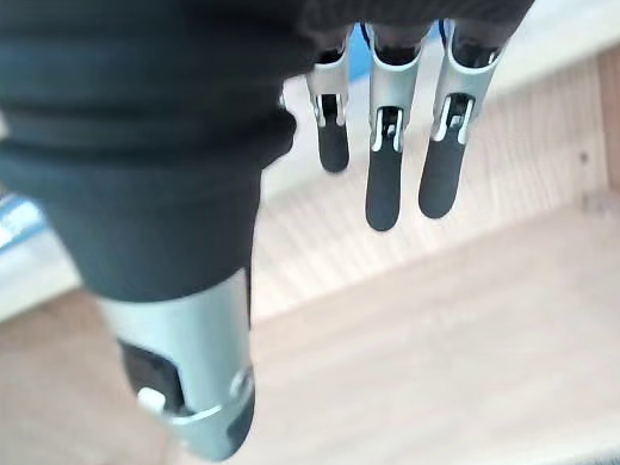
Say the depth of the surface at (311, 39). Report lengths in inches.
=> 2.4 in
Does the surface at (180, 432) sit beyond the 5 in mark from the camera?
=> Nope
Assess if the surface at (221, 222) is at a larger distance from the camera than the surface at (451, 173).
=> Nope
